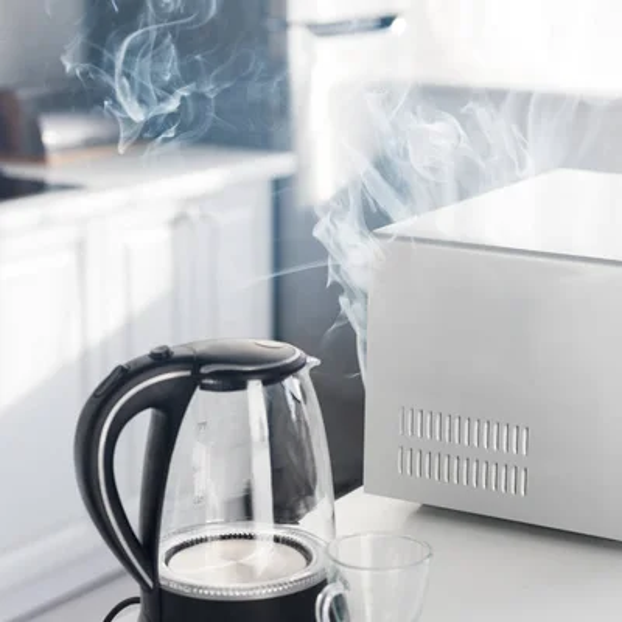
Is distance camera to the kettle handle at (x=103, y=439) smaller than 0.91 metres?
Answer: no
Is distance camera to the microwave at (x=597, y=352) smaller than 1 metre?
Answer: no
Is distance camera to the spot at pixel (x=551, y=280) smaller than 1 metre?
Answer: no
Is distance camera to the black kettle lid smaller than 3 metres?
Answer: yes
